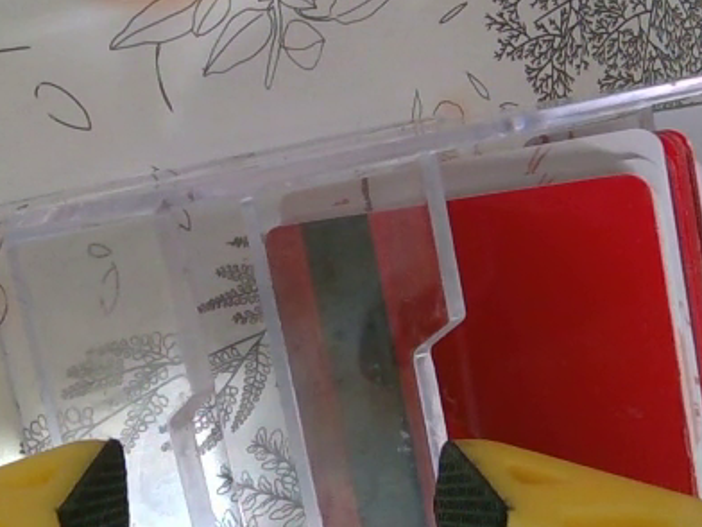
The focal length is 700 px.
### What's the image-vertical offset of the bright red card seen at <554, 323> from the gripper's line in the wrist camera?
18 millimeters up

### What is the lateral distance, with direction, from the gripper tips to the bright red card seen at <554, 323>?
36 millimeters to the right

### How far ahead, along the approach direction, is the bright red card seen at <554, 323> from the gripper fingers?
9 millimeters

